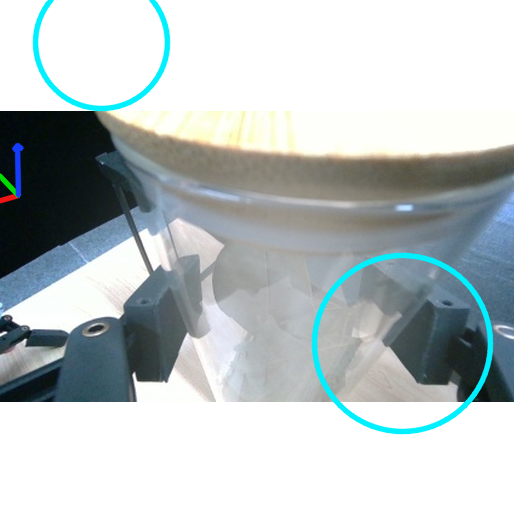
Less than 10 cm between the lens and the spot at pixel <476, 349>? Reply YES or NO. YES
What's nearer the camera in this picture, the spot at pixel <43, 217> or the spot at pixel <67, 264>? the spot at pixel <43, 217>
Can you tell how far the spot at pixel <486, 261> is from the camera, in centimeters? ~15.5 cm
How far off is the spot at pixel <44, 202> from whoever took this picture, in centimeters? ~103.1 cm
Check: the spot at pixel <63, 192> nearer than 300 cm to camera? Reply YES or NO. YES
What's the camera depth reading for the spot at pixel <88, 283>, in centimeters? ~42.2 cm
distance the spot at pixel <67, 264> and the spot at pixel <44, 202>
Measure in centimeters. ~38.6 cm
